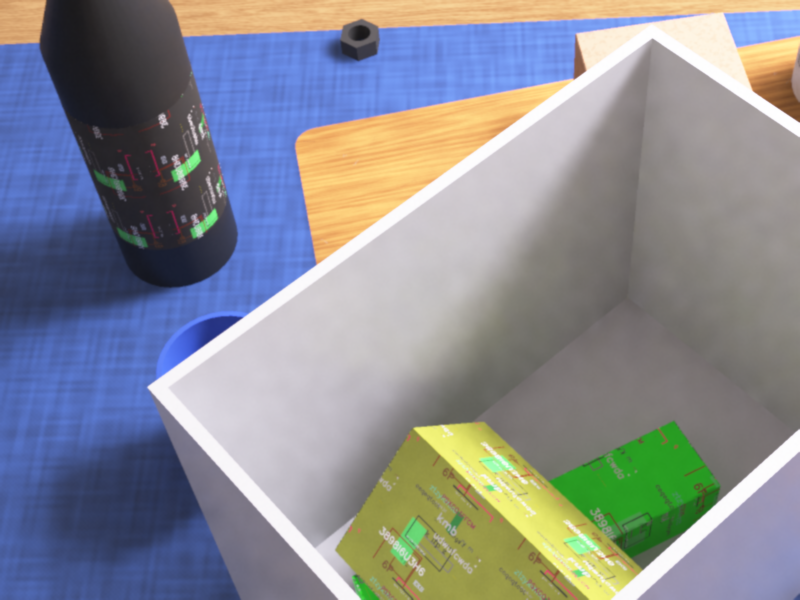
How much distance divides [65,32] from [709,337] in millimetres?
394

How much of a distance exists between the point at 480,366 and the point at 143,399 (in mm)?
213

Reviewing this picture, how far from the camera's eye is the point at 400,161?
0.917 m

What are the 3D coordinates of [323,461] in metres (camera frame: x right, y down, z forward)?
(-0.039, 0.083, 0.698)

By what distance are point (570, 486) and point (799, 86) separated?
1.143 feet

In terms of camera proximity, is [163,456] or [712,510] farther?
[163,456]

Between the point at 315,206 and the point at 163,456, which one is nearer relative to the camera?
the point at 163,456

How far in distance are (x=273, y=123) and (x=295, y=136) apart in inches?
0.82

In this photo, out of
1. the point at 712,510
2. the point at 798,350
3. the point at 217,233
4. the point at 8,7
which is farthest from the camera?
the point at 8,7

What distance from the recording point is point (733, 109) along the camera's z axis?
64.2 centimetres

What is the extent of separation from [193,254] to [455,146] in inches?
7.70

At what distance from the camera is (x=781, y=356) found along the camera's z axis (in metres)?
0.736

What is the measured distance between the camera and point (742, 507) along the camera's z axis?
20.43 inches

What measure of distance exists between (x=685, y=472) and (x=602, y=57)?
0.284m

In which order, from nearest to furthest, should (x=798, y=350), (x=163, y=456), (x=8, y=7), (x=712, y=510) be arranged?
(x=712, y=510) → (x=798, y=350) → (x=163, y=456) → (x=8, y=7)

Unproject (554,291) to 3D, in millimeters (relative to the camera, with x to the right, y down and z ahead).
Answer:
(86, -5, 760)

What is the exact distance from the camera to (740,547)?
559mm

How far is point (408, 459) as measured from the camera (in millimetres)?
676

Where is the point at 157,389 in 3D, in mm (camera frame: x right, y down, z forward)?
(-100, 37, 564)

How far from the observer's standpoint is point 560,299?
772 mm

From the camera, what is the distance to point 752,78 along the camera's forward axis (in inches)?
36.81

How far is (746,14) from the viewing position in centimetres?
97.2
